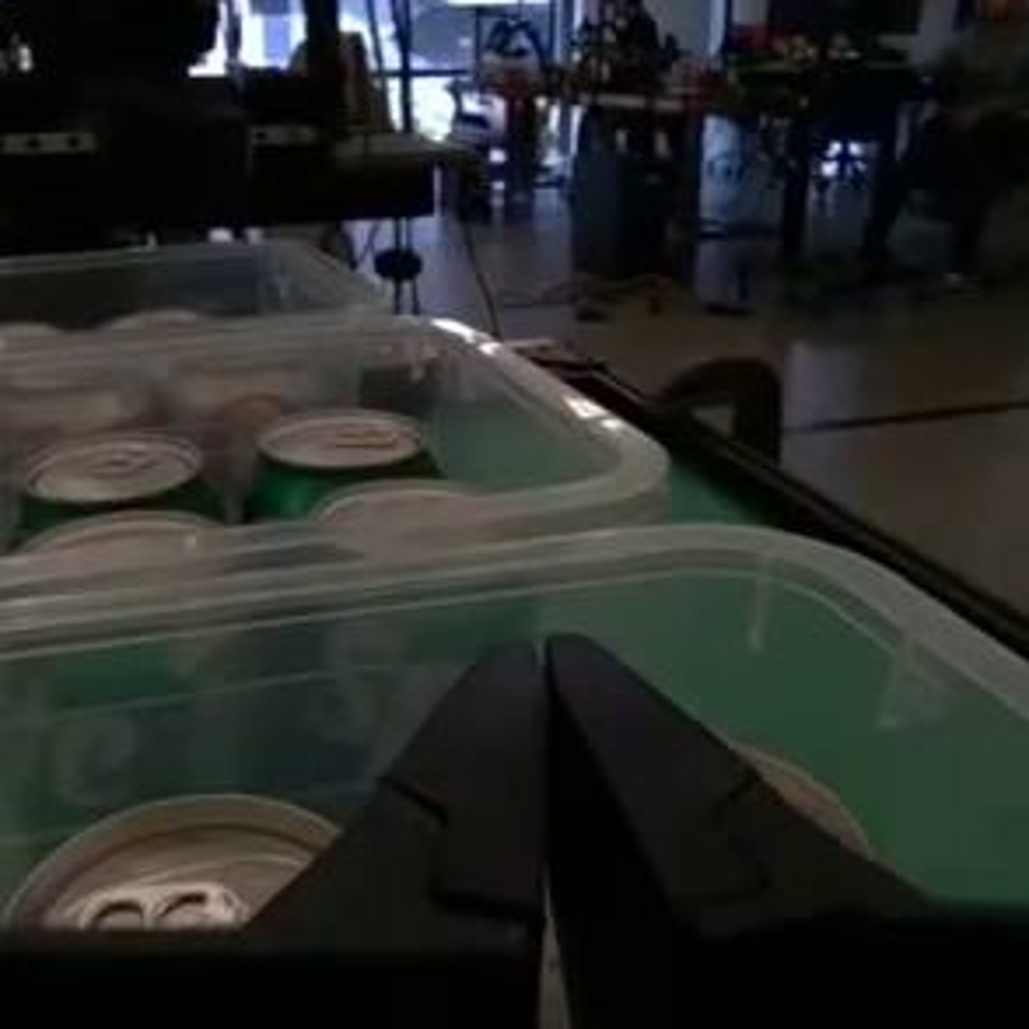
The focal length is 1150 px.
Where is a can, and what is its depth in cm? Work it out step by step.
Pixel: (334, 449)
Endpoints: (253, 479), (420, 429)
Apparent size = √((420 - 253)² + (479 - 429)²) = 174 px
Actual size ≈ 5.5 cm
Depth = focal length · actual size / apparent size = 1150 · 5.5 / 174 = 36.4 cm
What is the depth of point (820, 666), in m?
0.23
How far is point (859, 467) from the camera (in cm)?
312.4
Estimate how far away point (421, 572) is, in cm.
24.1
